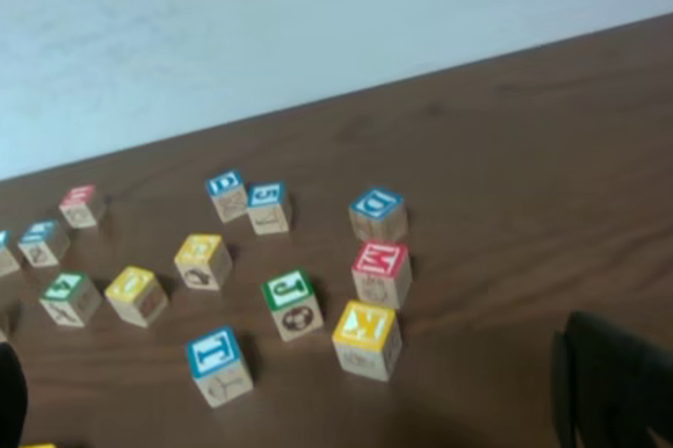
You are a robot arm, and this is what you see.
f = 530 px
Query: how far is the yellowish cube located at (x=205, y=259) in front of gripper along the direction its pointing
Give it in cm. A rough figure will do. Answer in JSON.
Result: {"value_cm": 27}
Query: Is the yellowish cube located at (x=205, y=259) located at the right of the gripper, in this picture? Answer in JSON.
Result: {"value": false}
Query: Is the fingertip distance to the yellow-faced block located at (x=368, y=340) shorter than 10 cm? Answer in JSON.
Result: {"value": false}
